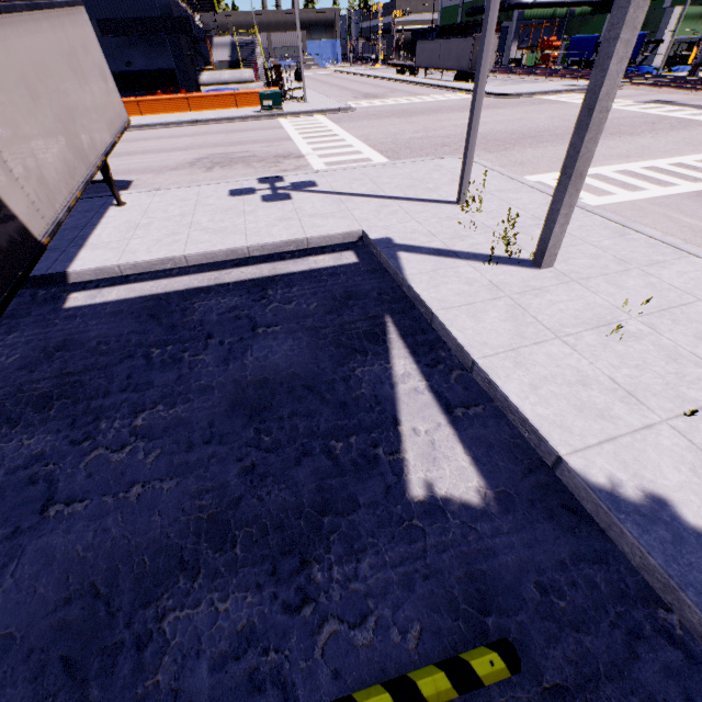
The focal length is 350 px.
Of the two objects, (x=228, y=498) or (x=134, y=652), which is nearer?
(x=134, y=652)

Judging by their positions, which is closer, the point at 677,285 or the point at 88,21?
the point at 677,285

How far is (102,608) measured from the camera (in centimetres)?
331

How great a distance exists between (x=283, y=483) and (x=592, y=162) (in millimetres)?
14285

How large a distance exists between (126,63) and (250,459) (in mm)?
38599

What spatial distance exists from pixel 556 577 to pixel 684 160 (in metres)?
14.9

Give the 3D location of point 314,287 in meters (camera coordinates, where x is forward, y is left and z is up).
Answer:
(7.00, 0.73, 1.26)

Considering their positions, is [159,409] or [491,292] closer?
[159,409]

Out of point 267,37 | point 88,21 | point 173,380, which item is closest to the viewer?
point 173,380

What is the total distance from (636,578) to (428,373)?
122 inches

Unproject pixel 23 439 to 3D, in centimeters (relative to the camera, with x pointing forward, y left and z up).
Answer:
(466, 434, -117)

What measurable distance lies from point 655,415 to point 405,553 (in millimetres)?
2946

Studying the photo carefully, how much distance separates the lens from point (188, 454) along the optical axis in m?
4.44

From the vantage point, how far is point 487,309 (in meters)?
5.17

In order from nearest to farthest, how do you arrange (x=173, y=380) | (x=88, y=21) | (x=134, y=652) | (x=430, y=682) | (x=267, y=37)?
(x=430, y=682) < (x=134, y=652) < (x=173, y=380) < (x=88, y=21) < (x=267, y=37)

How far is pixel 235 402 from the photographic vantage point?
5.02 m

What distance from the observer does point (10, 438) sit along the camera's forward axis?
15.3 ft

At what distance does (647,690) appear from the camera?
9.29 ft

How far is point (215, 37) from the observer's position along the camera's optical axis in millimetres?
46344

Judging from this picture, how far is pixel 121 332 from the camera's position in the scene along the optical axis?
6160 millimetres

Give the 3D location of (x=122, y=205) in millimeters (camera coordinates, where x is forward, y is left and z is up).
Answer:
(9602, 6256, 3976)

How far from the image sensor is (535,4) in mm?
45969

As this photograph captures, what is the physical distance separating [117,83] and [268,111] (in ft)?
55.0
